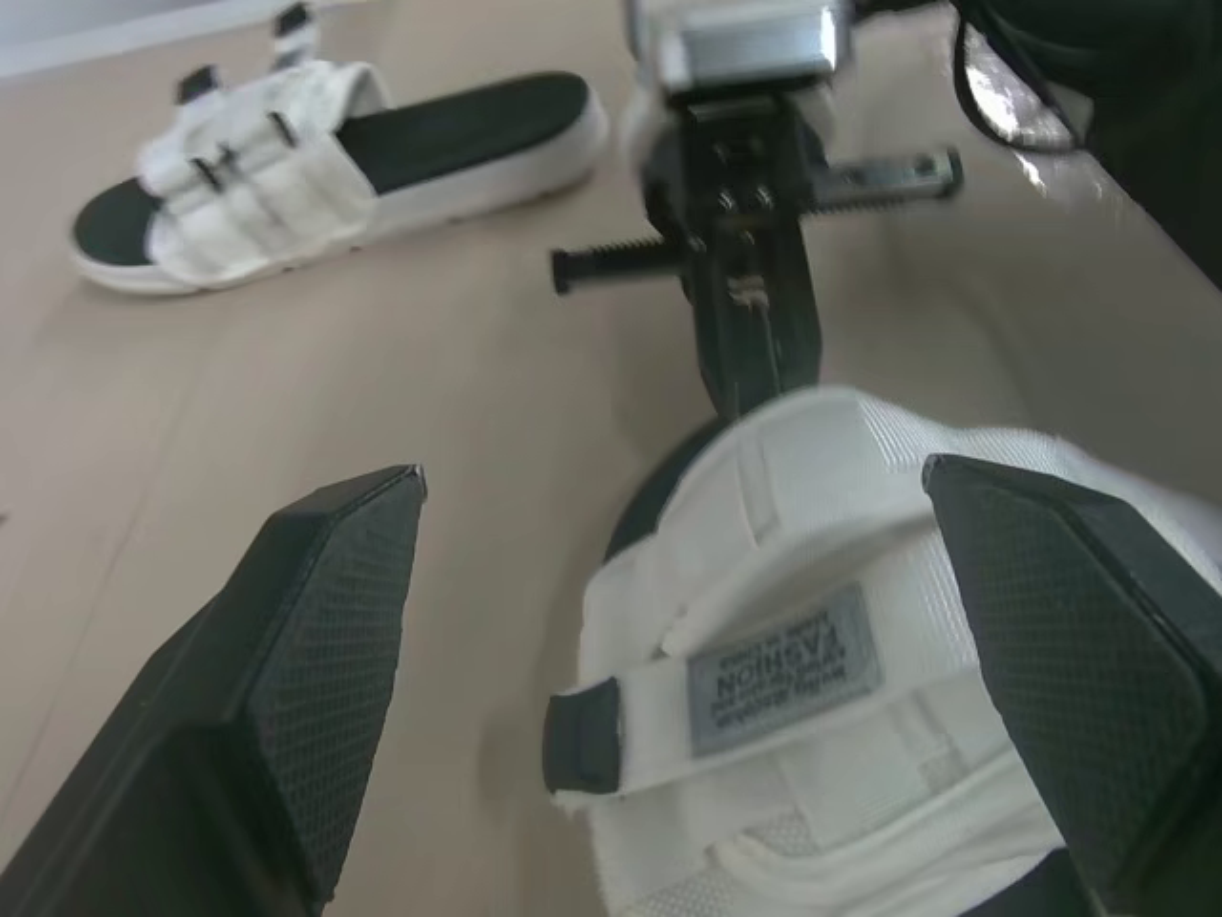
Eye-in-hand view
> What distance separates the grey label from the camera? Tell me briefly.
About 5.1 in from the camera.
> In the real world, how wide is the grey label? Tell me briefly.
Somewhere near 0.7 in.
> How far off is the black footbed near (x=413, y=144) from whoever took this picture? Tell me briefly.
It's roughly 13.4 in from the lens.
